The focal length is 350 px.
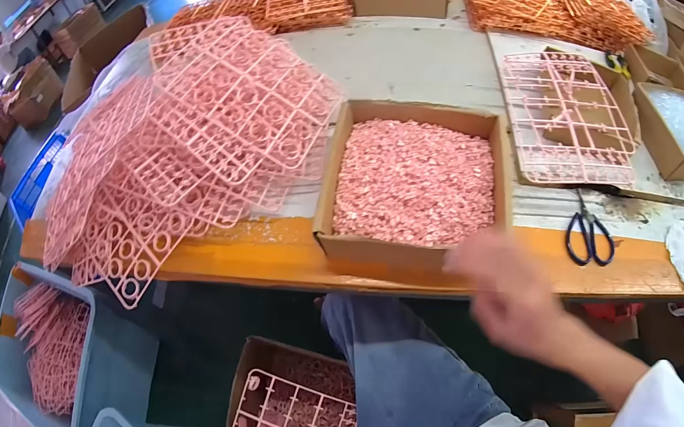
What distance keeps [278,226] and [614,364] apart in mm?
438

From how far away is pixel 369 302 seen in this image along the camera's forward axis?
57.6 centimetres

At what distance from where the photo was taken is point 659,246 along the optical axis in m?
0.362

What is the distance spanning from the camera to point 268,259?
17.76 inches

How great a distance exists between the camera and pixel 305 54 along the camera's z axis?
616 millimetres

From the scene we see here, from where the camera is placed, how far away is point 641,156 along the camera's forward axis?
41.7cm

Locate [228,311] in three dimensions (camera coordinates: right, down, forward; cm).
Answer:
(-53.5, 43.9, 153.2)

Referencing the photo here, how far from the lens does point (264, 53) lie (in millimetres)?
457

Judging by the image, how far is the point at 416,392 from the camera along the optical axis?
0.464m

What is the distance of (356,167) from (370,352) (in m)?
0.288

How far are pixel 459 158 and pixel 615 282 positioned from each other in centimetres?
27.4

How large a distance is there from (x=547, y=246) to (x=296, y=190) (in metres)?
0.355

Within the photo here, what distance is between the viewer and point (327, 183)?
1.341ft

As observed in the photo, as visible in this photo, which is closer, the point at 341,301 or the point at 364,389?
the point at 364,389

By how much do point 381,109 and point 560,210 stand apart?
284 millimetres

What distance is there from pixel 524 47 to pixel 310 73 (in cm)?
42.6

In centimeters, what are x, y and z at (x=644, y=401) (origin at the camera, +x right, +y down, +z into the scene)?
(27.2, 16.2, 19.2)

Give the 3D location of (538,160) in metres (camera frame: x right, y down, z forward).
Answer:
(0.241, -0.073, 0.386)

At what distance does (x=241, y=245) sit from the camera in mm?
464
